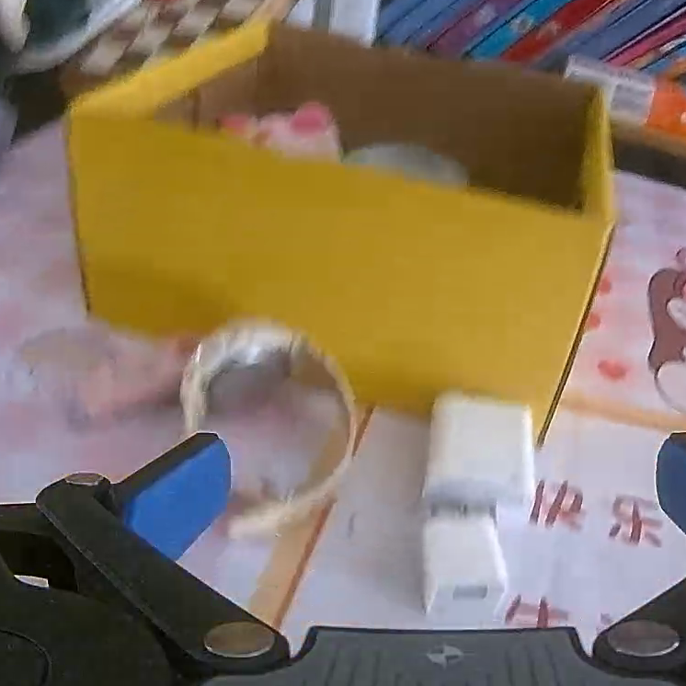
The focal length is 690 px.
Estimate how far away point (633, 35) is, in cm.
64.6
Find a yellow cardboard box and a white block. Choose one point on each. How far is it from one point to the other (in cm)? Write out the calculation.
Yellow cardboard box: at (434, 289), depth ≈ 27.4 cm
White block: at (480, 459), depth ≈ 26.5 cm
Gap in the image plane ≈ 6.9 cm
Depth gap = 27.4 − 26.5 = 0.9 cm
Straight-line distance = √(gap in the image plane² + depth gap²) = √(6.9² + 0.9²) = 7.0 cm
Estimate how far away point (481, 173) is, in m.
0.465
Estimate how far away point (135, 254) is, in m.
0.297
